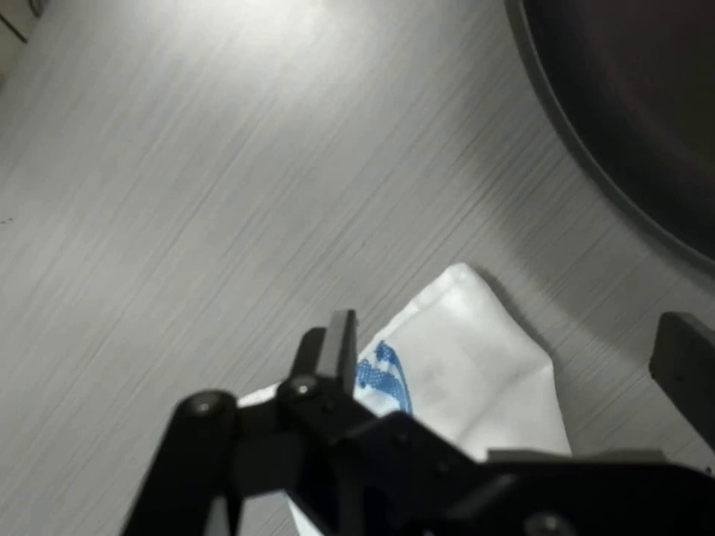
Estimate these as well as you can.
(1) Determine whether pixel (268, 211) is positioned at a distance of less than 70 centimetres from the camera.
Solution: Yes
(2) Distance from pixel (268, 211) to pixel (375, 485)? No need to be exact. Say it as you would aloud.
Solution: Twenty centimetres
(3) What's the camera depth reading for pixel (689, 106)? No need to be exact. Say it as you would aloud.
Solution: Twenty-three centimetres
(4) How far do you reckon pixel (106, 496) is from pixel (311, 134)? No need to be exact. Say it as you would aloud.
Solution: Twenty-five centimetres
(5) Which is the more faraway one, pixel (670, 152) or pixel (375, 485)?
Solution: Pixel (670, 152)
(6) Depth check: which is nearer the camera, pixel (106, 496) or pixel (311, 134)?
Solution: Pixel (311, 134)
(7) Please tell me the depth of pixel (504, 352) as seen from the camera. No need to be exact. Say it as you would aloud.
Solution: Twenty-six centimetres
